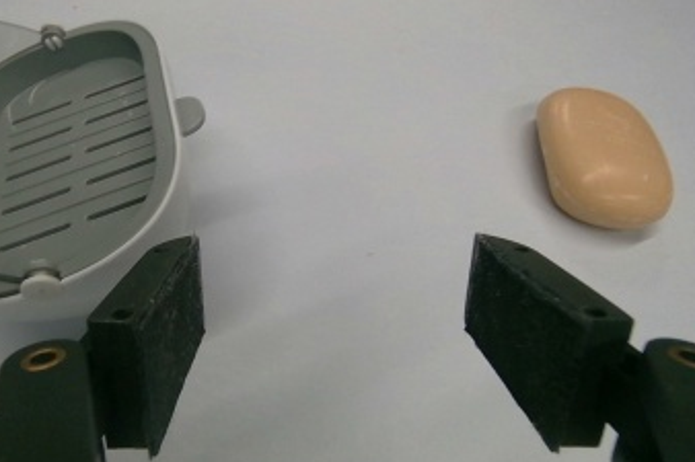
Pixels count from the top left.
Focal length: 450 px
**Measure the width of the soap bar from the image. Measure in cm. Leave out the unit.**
5.6

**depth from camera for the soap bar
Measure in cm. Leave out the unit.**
20.3

